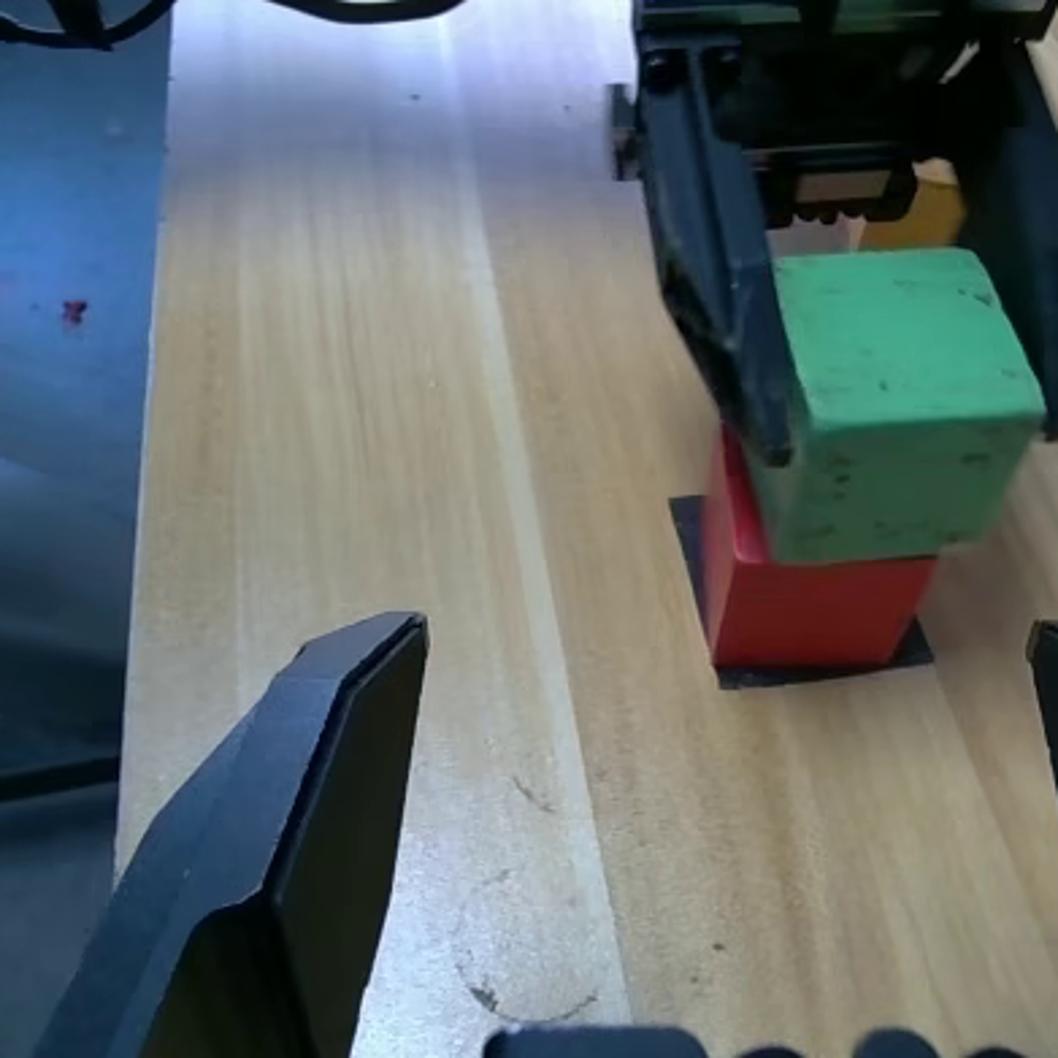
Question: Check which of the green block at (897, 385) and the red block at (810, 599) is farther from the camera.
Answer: the red block

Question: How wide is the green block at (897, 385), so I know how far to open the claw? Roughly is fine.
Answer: roughly 4 cm

